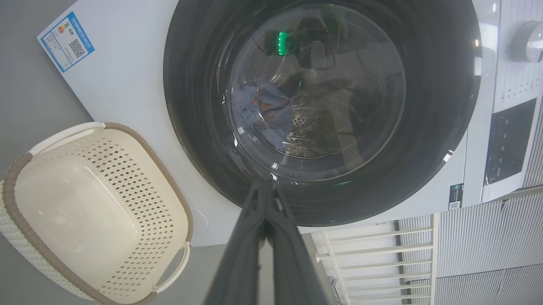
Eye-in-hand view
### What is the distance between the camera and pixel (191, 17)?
29.9 cm

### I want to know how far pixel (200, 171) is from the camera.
43.8 cm

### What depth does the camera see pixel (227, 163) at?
42.2 cm

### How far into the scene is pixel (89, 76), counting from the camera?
40.2 cm

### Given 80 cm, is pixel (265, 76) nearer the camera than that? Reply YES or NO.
YES

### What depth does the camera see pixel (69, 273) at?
27.0 cm

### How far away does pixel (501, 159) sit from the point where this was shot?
38.8 cm

